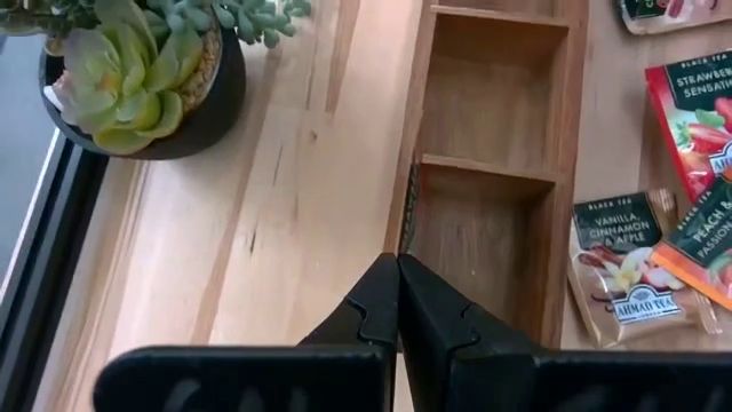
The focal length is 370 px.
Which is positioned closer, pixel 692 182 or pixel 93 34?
pixel 93 34

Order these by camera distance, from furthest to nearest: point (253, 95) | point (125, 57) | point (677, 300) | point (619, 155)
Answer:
1. point (253, 95)
2. point (619, 155)
3. point (677, 300)
4. point (125, 57)

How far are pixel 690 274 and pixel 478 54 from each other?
0.521 feet

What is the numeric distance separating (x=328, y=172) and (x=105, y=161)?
0.14 meters

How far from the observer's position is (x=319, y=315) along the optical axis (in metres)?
0.21

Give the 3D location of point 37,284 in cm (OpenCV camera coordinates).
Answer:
(-18.9, 4.3, 20.9)

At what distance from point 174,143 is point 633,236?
24.2 centimetres

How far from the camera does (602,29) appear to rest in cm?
22.3

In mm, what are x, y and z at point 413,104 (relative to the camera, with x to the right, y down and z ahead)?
(21, -49, 173)

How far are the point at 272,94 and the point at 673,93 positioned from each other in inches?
8.95

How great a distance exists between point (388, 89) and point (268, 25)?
77 millimetres

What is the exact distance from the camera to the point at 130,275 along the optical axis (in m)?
0.22

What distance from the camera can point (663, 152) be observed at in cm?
20.7

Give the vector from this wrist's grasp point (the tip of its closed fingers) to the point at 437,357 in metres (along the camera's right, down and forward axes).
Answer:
(0.002, 0.008, -0.043)

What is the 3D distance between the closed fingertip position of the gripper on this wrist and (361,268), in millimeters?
103

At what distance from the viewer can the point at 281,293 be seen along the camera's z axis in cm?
21.2

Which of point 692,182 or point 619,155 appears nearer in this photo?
point 692,182

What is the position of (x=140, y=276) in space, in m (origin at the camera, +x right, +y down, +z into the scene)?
(-0.137, 0.040, 0.220)

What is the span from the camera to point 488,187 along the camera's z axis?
0.594 ft

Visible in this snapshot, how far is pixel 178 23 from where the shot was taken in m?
0.16

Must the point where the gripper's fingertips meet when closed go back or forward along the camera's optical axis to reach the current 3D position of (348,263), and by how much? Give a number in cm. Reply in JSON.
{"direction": "forward", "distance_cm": 10.2}

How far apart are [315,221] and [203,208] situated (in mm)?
70

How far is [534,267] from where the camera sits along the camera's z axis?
172 millimetres

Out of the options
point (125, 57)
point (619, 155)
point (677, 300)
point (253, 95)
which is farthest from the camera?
point (253, 95)

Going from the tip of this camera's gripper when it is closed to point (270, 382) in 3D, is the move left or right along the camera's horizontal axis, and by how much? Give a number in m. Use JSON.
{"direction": "left", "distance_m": 0.019}

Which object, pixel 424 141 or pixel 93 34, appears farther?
pixel 424 141

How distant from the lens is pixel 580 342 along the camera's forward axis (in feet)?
0.64
